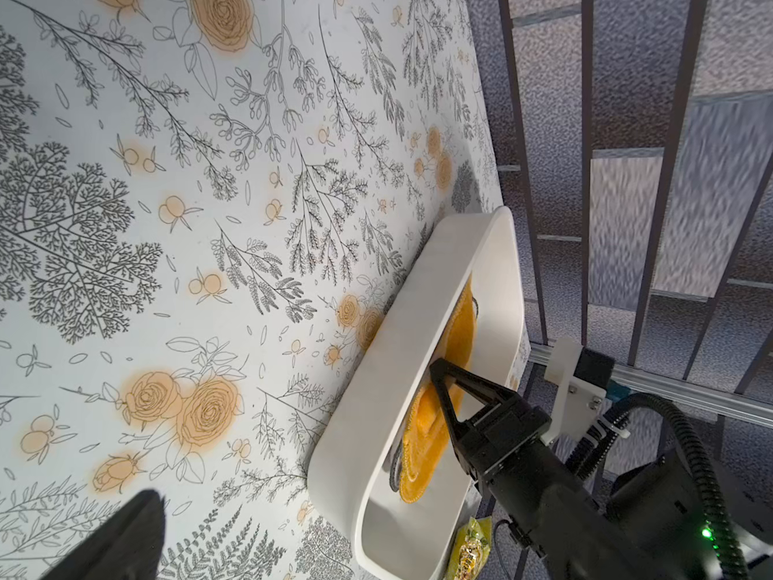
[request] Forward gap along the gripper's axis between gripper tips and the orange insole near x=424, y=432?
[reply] about 24.6 centimetres
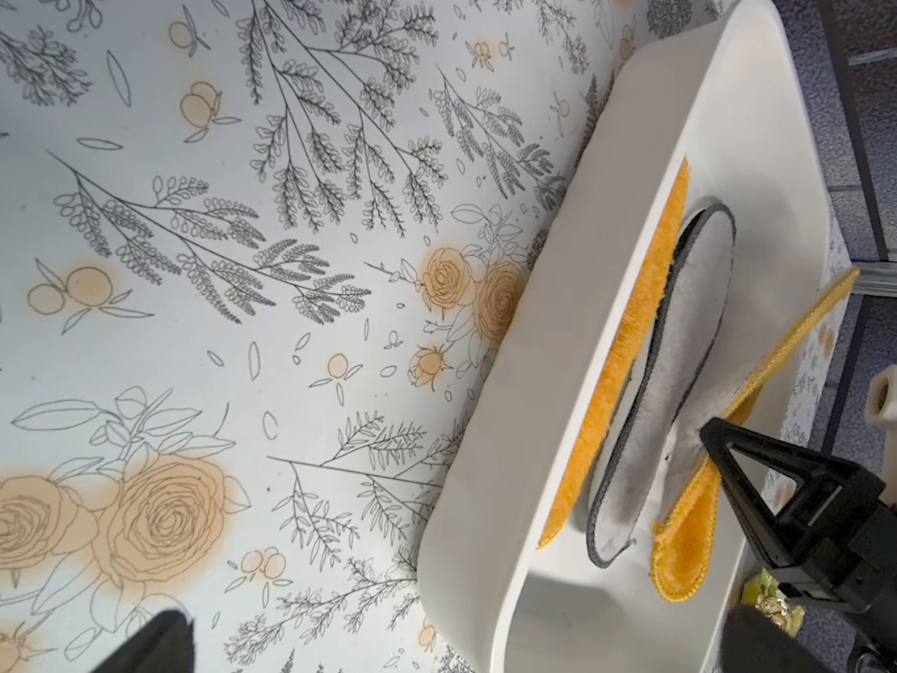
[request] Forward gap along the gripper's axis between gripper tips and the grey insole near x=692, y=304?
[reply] about 28.8 centimetres
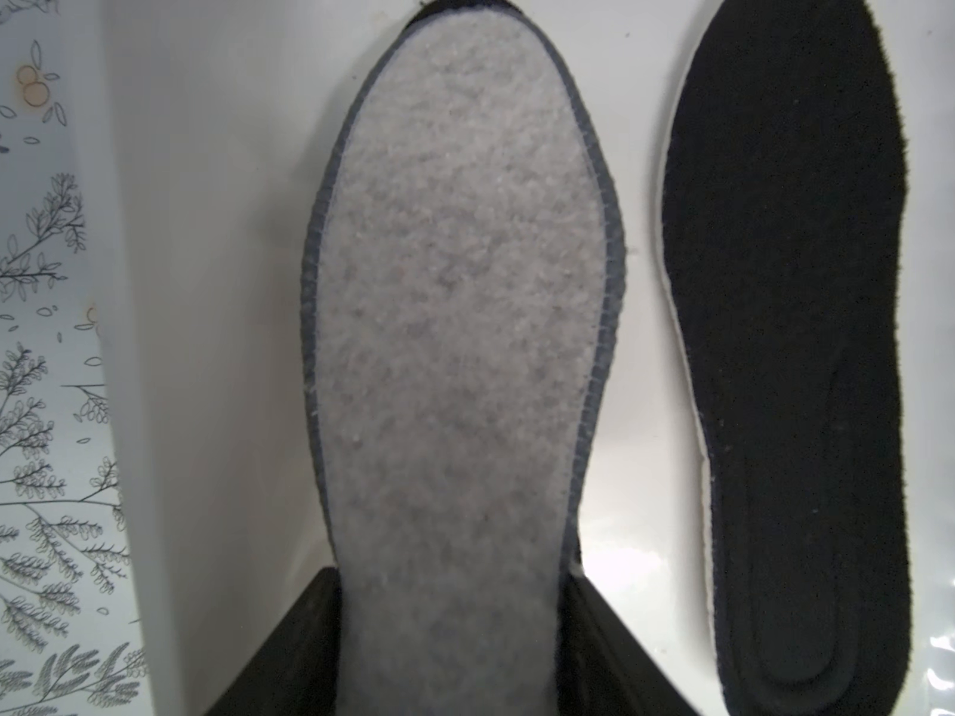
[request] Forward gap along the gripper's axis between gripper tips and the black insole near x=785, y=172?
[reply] about 7.0 centimetres
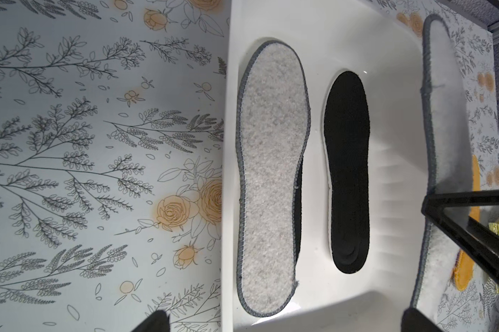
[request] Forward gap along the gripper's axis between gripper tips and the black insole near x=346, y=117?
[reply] about 23.9 centimetres
